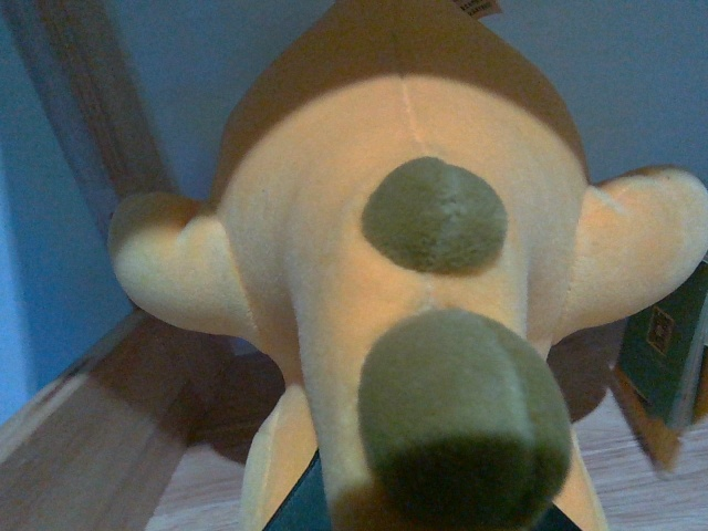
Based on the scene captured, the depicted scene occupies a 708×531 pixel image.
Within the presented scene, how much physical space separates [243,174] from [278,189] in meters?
0.016

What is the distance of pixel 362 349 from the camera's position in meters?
0.061

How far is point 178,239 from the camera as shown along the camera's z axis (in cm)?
11.2

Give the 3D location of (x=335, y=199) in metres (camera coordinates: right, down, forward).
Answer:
(-0.003, -0.012, 0.075)

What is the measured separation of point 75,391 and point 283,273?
116 mm

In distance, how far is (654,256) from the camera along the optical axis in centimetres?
11.2

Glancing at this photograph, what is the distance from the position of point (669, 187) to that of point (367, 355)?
10.4cm

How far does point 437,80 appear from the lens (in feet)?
0.301

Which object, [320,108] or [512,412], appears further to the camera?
[320,108]

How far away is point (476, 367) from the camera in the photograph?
0.052 m

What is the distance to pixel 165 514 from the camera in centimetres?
18.6

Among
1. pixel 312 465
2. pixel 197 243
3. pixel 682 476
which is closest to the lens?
pixel 312 465

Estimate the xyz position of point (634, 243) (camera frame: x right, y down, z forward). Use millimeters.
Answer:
(71, -7, 111)

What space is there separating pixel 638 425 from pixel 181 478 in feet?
0.649

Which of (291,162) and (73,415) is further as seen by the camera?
(73,415)

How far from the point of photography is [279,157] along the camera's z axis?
0.096 meters

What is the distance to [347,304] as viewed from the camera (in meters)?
0.064

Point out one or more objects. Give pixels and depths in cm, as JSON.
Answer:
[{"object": "orange-yellow plush animal", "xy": [386, 299], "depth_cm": 6.1}]
